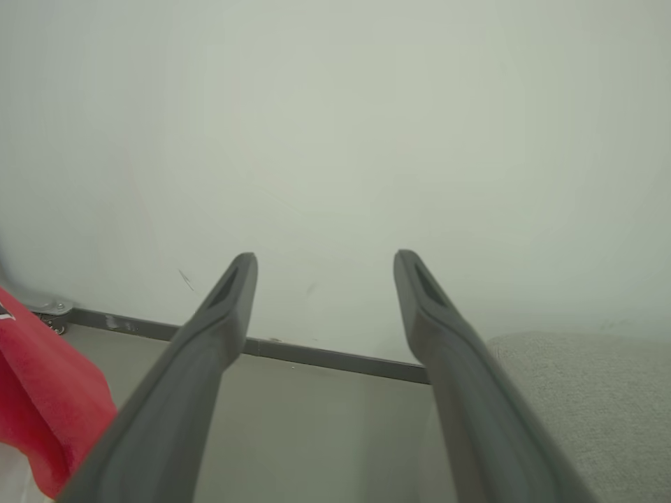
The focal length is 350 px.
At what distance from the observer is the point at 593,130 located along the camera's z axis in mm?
542

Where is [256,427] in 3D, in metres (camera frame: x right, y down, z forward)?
(-0.153, 0.345, 0.640)

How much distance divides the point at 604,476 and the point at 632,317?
1.824 feet

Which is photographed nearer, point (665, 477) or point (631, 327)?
point (665, 477)

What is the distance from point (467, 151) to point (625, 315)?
0.44 m

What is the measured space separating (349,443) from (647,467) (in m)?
0.49

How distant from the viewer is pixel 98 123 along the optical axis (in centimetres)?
62.1

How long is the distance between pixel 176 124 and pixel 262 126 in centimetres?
16.0

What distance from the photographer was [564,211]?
59.9 cm

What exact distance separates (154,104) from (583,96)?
0.68m

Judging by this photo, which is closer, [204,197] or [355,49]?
[355,49]

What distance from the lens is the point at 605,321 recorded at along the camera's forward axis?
0.68m

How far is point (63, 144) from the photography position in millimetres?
646

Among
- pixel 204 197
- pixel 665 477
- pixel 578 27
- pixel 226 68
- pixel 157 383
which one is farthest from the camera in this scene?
pixel 204 197

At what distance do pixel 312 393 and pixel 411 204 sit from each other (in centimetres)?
44.8

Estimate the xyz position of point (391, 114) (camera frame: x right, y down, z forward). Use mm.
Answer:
(87, -214, 566)

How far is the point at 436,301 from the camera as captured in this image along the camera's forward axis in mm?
92

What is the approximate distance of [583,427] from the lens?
11.17 inches

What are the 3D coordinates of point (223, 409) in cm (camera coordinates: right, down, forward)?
(-22.8, 32.3, 66.6)

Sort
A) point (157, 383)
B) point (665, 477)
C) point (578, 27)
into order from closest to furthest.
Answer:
1. point (157, 383)
2. point (665, 477)
3. point (578, 27)

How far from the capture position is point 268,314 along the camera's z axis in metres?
0.76

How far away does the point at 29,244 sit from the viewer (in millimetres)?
753

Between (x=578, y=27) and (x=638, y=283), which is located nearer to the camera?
(x=578, y=27)
